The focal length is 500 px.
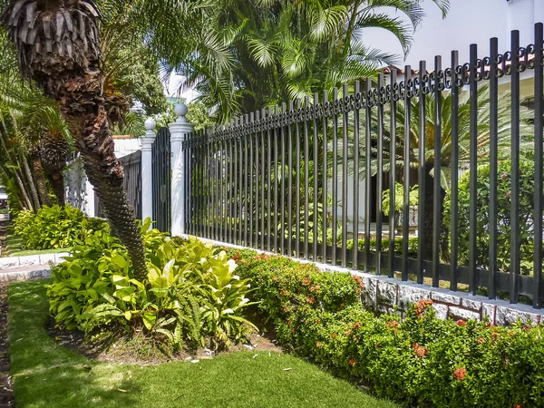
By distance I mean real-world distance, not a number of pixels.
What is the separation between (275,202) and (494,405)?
380cm

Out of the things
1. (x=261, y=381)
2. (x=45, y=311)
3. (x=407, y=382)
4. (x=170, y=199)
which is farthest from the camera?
(x=170, y=199)

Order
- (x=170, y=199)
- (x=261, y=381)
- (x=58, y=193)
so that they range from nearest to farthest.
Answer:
(x=261, y=381), (x=170, y=199), (x=58, y=193)

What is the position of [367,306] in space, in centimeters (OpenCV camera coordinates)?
(91, 97, 475)

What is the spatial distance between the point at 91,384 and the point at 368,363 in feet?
7.41

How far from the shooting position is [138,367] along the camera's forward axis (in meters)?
4.51

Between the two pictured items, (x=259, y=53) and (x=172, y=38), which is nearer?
(x=172, y=38)

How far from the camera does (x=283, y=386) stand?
400 centimetres

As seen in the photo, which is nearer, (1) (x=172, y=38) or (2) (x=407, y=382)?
(2) (x=407, y=382)

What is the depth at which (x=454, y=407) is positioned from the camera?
3135mm

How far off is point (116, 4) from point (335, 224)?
519 centimetres

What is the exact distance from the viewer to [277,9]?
13.3m

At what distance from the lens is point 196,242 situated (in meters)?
6.34

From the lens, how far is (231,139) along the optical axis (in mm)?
7480

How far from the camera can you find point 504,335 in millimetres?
2959

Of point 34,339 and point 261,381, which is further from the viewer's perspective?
point 34,339

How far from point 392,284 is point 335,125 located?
74.4 inches

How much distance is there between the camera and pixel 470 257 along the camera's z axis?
388cm

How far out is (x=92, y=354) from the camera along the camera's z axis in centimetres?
488

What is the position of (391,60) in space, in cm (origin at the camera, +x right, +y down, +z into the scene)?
(288, -348, 1214)

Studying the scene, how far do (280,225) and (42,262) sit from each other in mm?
6044

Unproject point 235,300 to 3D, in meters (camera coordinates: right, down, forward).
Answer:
(-0.39, 1.02, 5.31)

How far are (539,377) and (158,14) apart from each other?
6.91m
